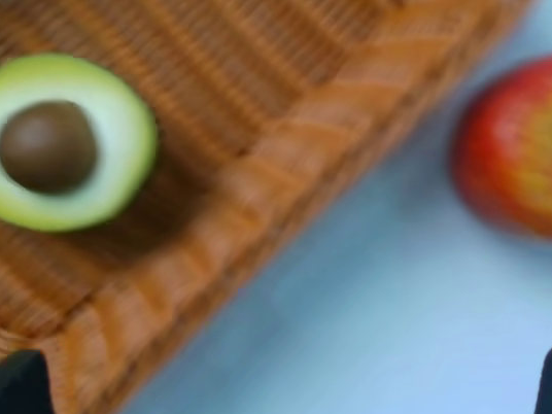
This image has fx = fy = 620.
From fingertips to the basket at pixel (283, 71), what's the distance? About 193 mm
